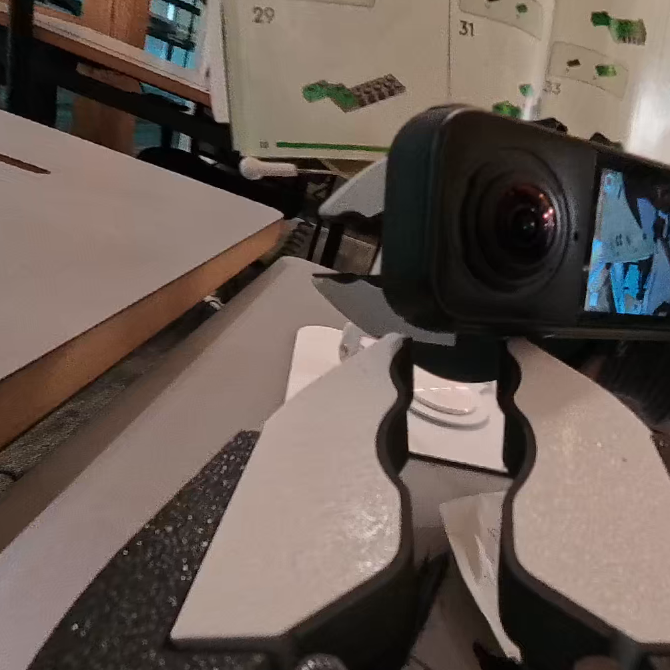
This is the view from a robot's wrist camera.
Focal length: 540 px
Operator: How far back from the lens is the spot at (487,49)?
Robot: Approx. 26.9 cm.
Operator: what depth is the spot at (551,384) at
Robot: Approx. 10.0 cm.
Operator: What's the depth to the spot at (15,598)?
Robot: Approx. 20.3 cm.
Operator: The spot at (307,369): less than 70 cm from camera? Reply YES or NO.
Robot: YES.
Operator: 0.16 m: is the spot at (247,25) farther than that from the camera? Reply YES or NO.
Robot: YES.
